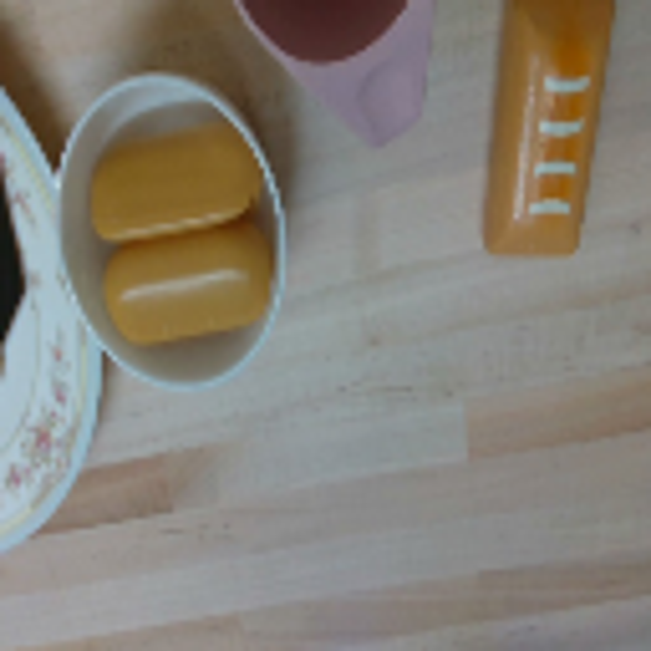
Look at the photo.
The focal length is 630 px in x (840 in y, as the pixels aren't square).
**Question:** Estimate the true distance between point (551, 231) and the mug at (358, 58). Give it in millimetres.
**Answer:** 155mm.

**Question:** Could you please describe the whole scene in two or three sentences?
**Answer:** A light wooden surface is seen from above, with a white bowl-like container holding two rounded, yellowish-brown objects. A plate with a floral rim is partly visible at the left edge, and part of a pink cup-like object with a dark reddish inside is at the top. At the upper right is a long orange object with four short pale marks on it.

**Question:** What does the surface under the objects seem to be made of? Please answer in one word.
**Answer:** Wood

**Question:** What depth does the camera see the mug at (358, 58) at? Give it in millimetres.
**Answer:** 215mm.

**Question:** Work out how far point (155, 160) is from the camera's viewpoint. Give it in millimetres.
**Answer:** 305mm.

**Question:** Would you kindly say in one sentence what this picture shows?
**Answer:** The picture shows a wooden surface with a white container holding two yellowish-brown objects, part of a floral plate, part of a pink cup-like object and a long orange object with pale marks.

